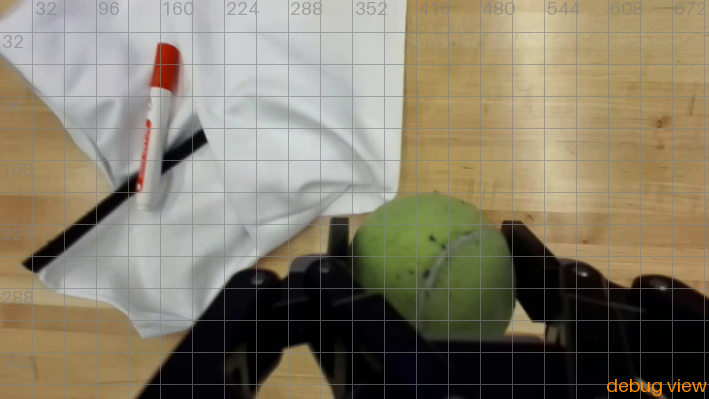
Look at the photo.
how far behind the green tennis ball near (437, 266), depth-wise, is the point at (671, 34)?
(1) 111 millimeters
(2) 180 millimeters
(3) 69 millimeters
(2) 180 millimeters
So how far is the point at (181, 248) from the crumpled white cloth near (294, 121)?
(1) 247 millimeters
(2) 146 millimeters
(2) 146 millimeters
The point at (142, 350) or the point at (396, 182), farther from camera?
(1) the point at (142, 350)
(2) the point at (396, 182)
(1) the point at (142, 350)
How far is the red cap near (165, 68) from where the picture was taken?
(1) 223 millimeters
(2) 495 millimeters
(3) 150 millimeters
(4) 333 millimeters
(4) 333 millimeters
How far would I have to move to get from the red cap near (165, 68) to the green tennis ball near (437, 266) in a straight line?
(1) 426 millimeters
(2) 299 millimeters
(2) 299 millimeters
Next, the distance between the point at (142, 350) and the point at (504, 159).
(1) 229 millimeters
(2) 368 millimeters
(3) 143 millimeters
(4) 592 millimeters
(2) 368 millimeters
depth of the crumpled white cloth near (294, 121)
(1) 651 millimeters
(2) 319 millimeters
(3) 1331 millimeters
(2) 319 millimeters
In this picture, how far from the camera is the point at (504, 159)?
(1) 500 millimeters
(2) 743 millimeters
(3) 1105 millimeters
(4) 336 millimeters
(4) 336 millimeters
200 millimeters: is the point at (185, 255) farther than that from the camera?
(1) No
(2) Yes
(2) Yes
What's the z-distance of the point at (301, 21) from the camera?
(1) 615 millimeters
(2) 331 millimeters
(2) 331 millimeters
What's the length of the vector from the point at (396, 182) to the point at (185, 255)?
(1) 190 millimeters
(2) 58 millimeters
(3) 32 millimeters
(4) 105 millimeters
(1) 190 millimeters
